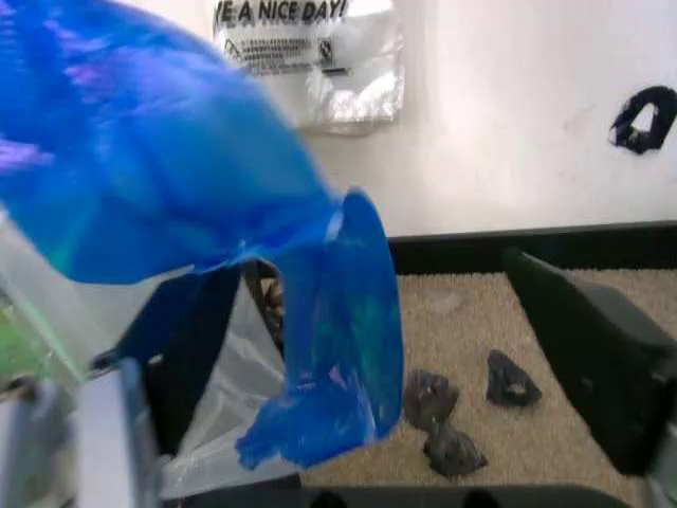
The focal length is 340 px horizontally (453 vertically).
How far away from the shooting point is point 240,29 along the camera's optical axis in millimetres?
375

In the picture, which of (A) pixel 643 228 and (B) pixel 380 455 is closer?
(B) pixel 380 455

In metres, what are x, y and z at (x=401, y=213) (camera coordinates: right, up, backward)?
(0.099, 0.049, -0.517)

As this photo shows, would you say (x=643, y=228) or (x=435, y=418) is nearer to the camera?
(x=435, y=418)

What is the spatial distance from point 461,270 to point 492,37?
239 mm

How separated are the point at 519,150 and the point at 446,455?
30.1cm

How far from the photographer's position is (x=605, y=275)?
45.3 cm

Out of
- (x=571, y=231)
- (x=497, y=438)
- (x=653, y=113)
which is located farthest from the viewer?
(x=571, y=231)

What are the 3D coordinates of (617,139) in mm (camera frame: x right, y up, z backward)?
(340, 107, -409)

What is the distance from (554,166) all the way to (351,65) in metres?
0.278

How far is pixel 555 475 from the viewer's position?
0.298 meters

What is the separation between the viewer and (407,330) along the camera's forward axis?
46.4cm

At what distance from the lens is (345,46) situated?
0.427 m

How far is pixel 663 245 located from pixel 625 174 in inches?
3.53

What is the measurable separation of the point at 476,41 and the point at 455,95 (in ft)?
0.167

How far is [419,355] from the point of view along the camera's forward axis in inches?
16.91

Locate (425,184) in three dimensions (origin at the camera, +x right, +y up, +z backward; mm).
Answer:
(129, 77, -490)

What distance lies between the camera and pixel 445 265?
1.708 feet

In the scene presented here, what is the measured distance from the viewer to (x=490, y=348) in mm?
412

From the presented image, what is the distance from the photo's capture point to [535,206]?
0.463 meters

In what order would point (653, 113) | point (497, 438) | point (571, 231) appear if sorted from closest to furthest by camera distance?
point (497, 438)
point (653, 113)
point (571, 231)

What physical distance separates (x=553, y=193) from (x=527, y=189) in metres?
0.033
